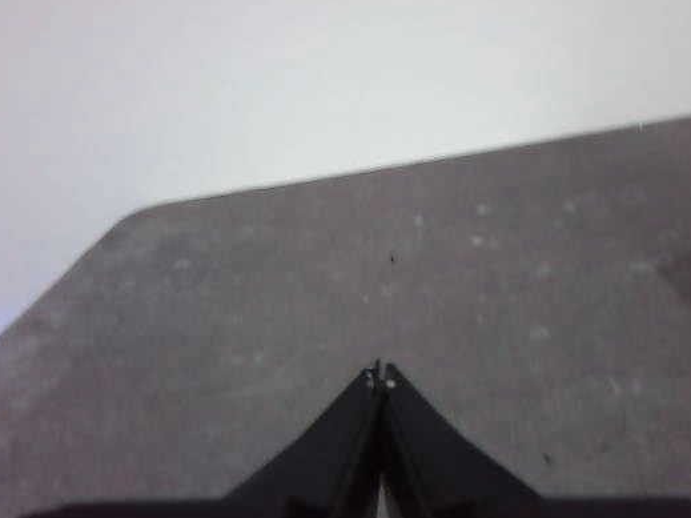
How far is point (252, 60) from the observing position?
0.70 m

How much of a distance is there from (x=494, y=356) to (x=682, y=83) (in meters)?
0.52

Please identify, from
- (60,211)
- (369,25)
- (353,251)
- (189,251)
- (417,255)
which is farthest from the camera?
(60,211)

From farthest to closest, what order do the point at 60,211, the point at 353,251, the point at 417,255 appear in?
the point at 60,211 > the point at 353,251 > the point at 417,255

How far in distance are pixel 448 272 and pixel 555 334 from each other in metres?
0.12

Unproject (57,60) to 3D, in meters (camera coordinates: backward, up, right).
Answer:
(-0.712, 0.226, -0.326)

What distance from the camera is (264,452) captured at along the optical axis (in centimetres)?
33.5

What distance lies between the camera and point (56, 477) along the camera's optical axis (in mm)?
352

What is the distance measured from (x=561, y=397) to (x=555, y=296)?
10.8cm

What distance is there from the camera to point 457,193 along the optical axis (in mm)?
632

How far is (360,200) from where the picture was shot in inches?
26.40

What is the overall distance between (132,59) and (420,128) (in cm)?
34.0

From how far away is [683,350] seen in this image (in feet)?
1.11

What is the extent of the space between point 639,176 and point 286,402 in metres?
0.42

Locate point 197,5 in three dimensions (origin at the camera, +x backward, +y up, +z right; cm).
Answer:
(-68.2, 27.9, -16.2)

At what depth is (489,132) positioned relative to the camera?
728 mm

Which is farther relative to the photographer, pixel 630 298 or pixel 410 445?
pixel 630 298

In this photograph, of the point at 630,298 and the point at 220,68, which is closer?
the point at 630,298

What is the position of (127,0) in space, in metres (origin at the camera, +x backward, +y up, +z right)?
(-0.682, 0.283, -0.238)

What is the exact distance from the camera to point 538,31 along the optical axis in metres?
0.68

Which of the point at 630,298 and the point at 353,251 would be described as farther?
the point at 353,251

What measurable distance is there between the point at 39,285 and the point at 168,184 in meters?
0.24

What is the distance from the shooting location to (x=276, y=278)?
53.0 centimetres
